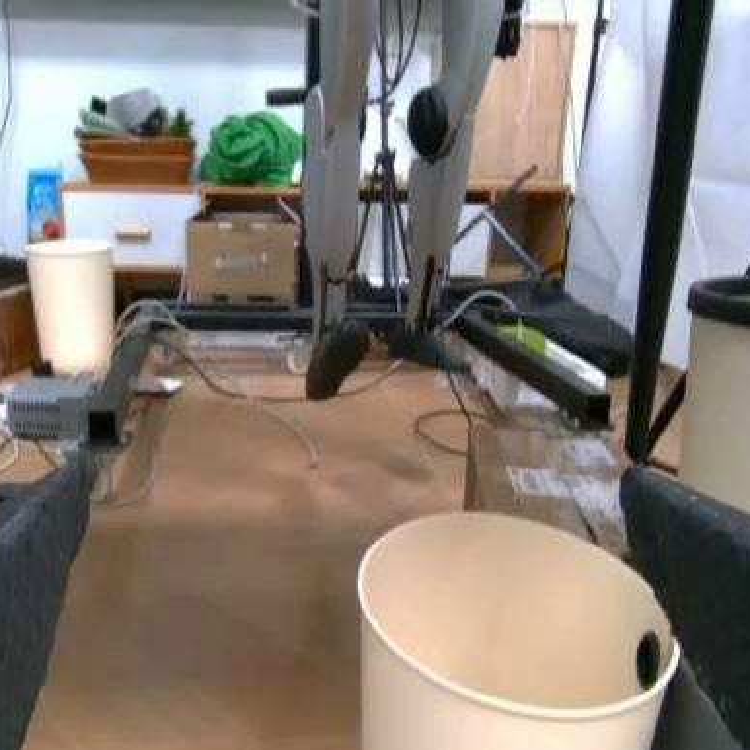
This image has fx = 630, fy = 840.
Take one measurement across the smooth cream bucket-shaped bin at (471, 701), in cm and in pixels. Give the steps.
True span ~ 19.6 cm
Opposite edges: (362, 703), (660, 700)
Span in pixels = sqrt((660 - 362)**2 + (703 - 700)**2) = 298 px
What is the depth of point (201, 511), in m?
1.198
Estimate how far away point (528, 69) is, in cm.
220.8
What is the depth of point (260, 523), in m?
1.165
